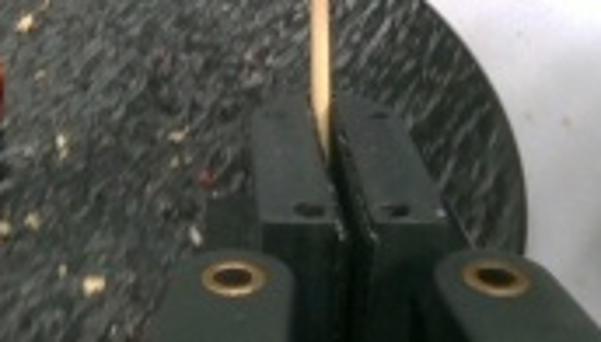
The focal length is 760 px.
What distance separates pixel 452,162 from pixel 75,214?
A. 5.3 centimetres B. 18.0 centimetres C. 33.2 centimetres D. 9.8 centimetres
D

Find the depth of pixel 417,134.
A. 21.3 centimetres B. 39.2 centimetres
A

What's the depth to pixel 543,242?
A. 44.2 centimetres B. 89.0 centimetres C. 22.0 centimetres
C

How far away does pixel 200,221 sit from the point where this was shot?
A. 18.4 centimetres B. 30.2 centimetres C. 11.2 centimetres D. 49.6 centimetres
A

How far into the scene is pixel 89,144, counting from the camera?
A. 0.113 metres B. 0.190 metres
B

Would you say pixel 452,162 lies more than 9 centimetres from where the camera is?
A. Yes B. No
A

